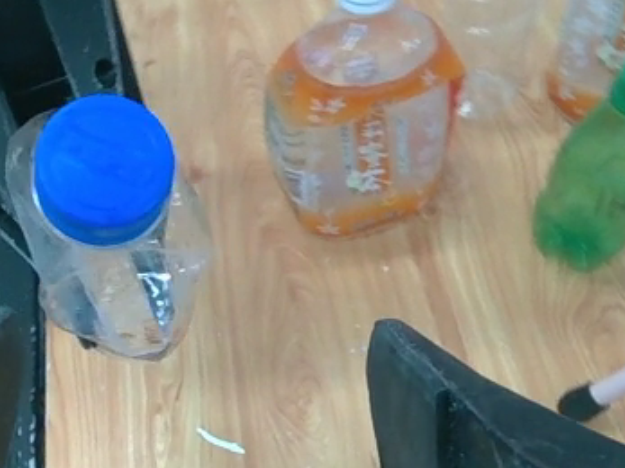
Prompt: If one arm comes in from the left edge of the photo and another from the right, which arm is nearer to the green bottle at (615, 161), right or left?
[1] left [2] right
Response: [2] right

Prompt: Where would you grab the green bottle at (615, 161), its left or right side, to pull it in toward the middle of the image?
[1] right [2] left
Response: [2] left

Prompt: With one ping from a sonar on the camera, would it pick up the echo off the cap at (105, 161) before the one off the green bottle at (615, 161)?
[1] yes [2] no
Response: [1] yes

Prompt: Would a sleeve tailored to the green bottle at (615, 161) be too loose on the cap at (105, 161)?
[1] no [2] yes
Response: [2] yes

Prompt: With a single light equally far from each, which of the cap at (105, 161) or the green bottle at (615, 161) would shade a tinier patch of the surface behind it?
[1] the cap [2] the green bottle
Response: [1] the cap

